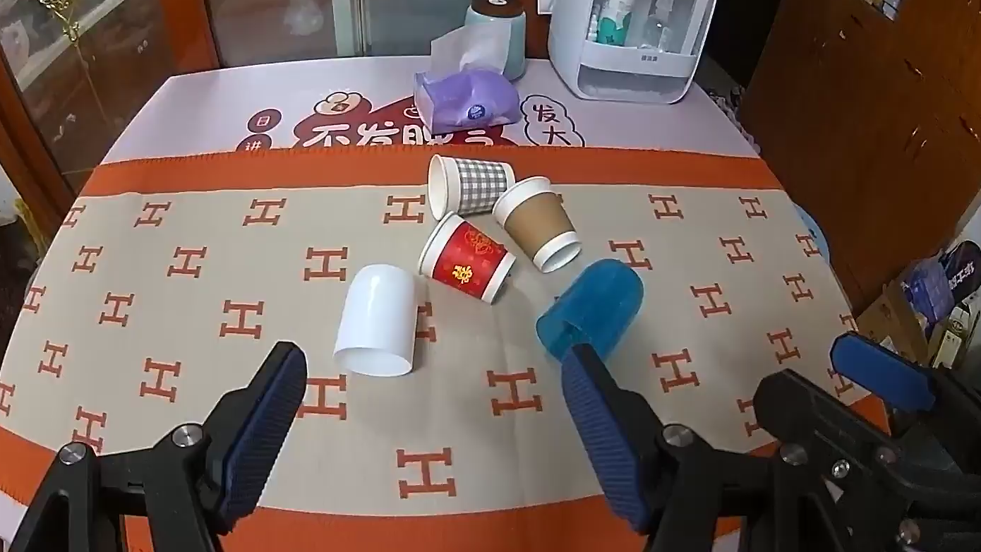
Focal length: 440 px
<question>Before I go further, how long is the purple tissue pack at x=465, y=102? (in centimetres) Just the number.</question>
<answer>15.7</answer>
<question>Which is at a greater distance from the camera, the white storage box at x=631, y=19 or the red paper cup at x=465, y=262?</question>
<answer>white storage box</answer>
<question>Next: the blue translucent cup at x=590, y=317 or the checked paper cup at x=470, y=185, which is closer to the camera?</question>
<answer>blue translucent cup</answer>
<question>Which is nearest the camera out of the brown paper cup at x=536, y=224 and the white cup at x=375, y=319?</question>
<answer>white cup</answer>
